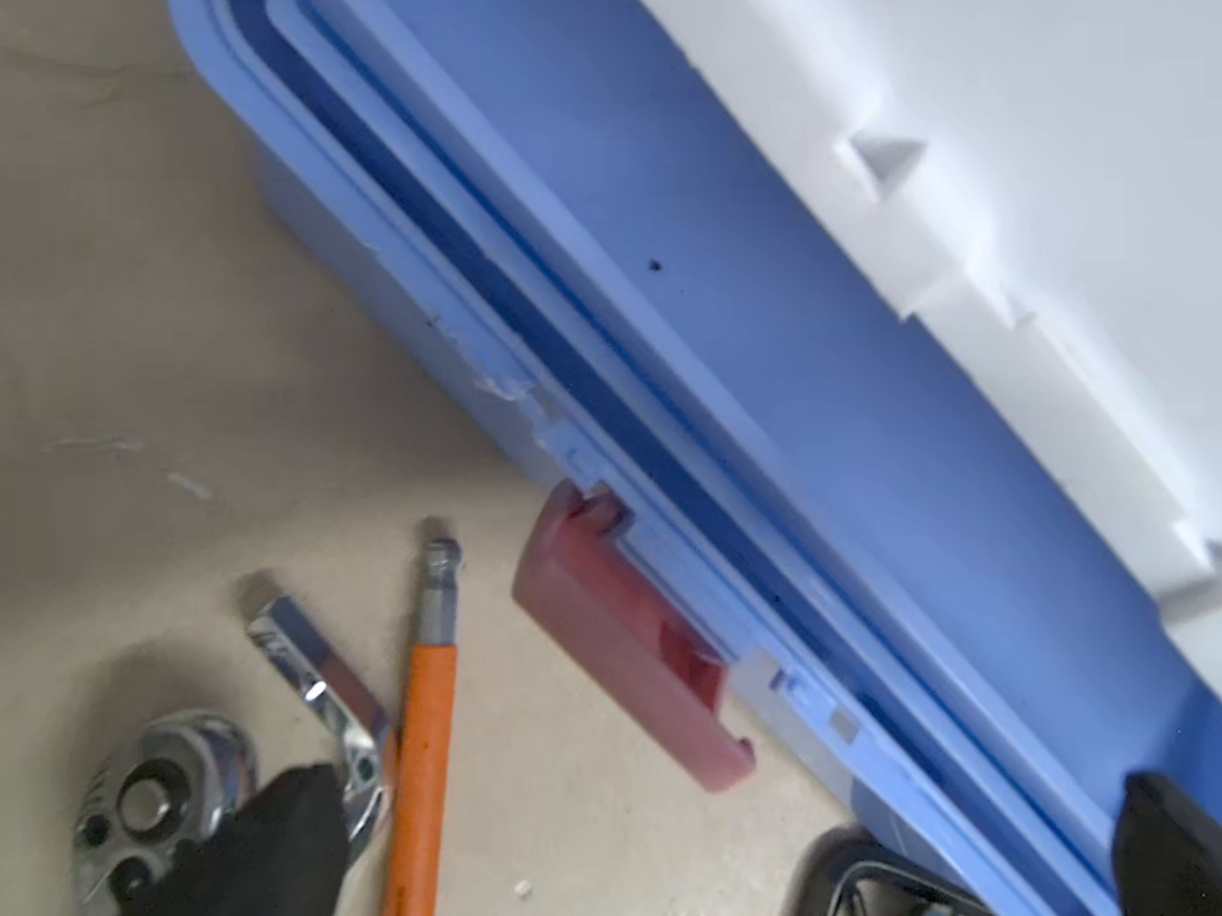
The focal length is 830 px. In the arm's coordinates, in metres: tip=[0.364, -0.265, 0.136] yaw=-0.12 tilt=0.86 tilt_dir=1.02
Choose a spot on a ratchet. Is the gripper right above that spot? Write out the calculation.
Ratchet: at (159, 811)
Going straight down, the gripper lands at: (493, 720)
Gap right in the picture ≈ -0.062 m
Gap up in the picture ≈ -0.009 m
Picture right, in the arm's axes = (cos(yaw), sin(yaw)) = (cos(-0.12), sin(-0.12)) = (0.993, -0.120)
Picture up, in the arm's axes = (-sin(yaw), cos(yaw)) = (0.120, 0.993)
Move = gap right · picture right + gap up · picture up = -0.062 · (0.993, -0.120) + (-0.009) · (0.120, 0.993) = (-0.063, -0.001) m
New position = tip + move = (0.364, -0.265) + (-0.063, -0.001) = (0.301, -0.266) m
Distance to move = √((-0.063)² + (-0.001)²) = 0.063 m
Lined up (within 0.02 m)? 0.063 ≥ 0.02, so no
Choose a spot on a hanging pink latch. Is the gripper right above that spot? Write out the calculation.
Hanging pink latch: at (623, 644)
Going straight down, the gripper lands at: (493, 720)
Gap right in the picture ≈ 0.008 m
Gap up in the picture ≈ 0.017 m
Picture right, in the arm's axes = (cos(yaw), sin(yaw)) = (cos(-0.12), sin(-0.12)) = (0.993, -0.120)
Picture up, in the arm's axes = (-sin(yaw), cos(yaw)) = (0.120, 0.993)
Move = gap right · picture right + gap up · picture up = 0.008 · (0.993, -0.120) + 0.017 · (0.120, 0.993) = (0.010, 0.016) m
New position = tip + move = (0.364, -0.265) + (0.010, 0.016) = (0.374, -0.249) m
Distance to move = √(0.010² + 0.016²) = 0.019 m
Lined up (within 0.02 m)? 0.019 < 0.02, so yes
